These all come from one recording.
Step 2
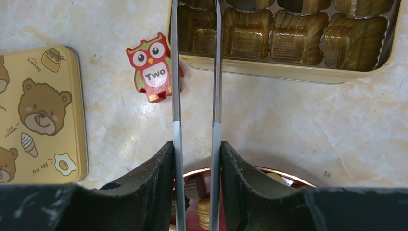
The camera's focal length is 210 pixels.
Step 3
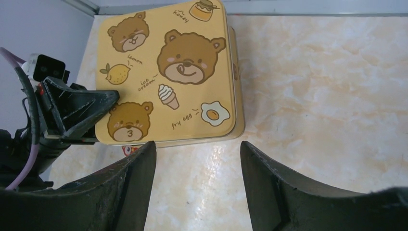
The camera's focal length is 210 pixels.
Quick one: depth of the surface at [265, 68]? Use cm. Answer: 28.8
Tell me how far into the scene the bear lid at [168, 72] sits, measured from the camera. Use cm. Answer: 25.4
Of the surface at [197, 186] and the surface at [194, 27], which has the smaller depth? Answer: surface at [194, 27]
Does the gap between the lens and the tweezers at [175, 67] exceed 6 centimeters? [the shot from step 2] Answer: Yes.
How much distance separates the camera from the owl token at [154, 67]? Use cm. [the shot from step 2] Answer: 23.4
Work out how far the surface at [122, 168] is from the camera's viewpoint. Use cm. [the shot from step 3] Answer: 9.2
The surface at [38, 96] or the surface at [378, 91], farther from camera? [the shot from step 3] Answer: surface at [38, 96]
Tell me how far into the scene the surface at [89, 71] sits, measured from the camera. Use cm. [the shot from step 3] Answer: 53.6
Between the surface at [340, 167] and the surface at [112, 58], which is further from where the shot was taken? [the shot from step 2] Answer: surface at [112, 58]
